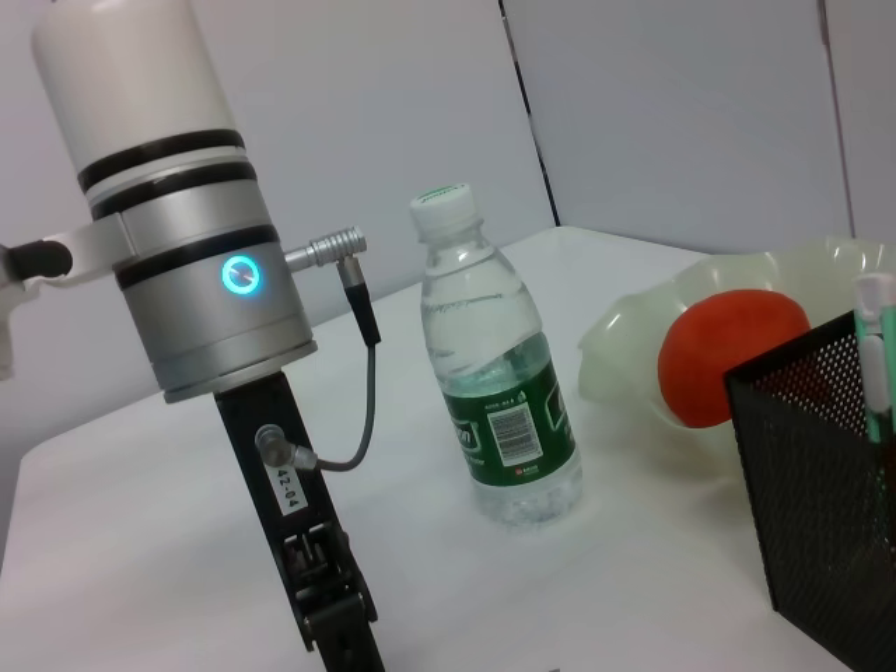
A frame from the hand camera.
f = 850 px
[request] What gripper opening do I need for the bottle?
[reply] 57 mm
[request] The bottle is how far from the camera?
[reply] 408 mm
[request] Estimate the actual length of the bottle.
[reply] 178 mm
